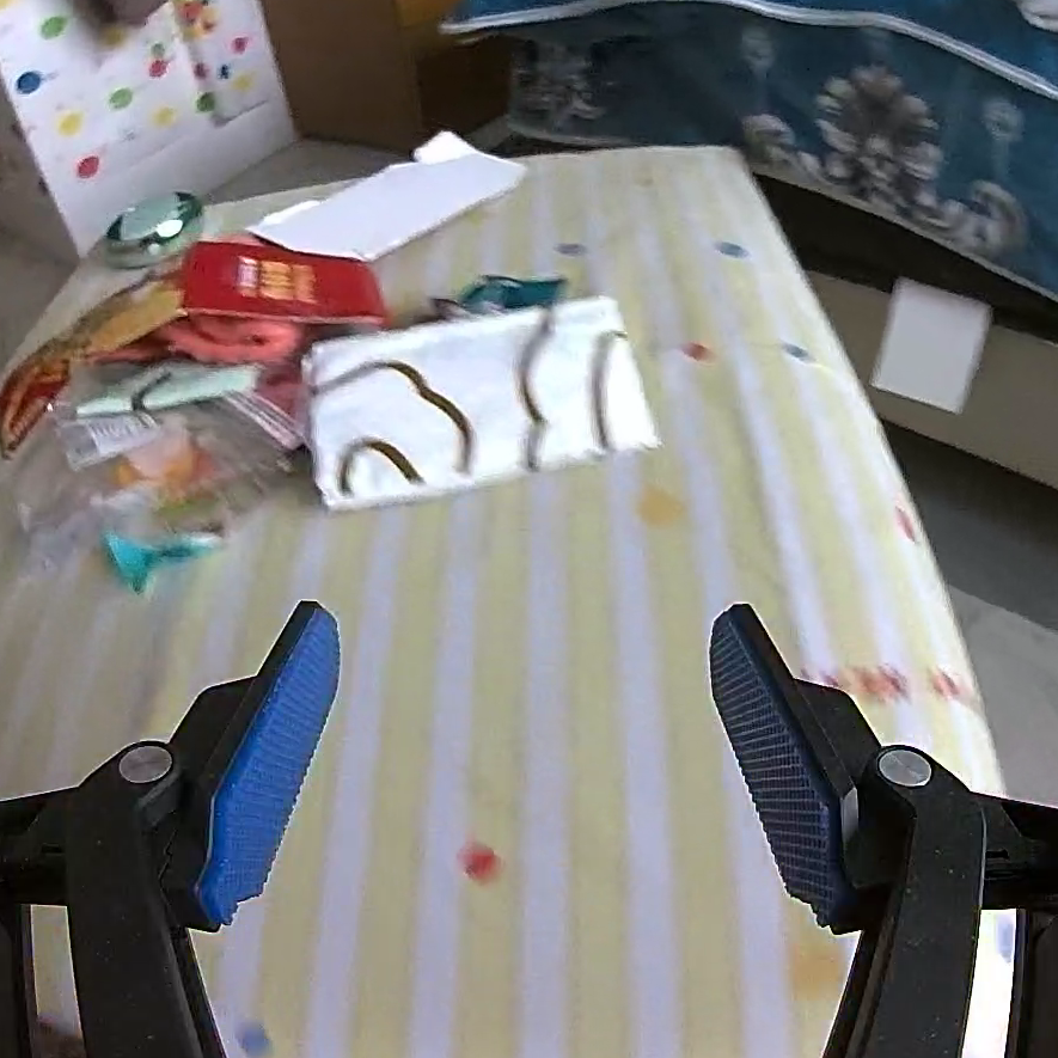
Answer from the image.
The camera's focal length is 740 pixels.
The white-and-gold packet — real length?
120mm
nearer the camera? the white-and-gold packet or the white paper
the white-and-gold packet
Work out how far the striped table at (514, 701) is from the camera's viewpoint.
196mm
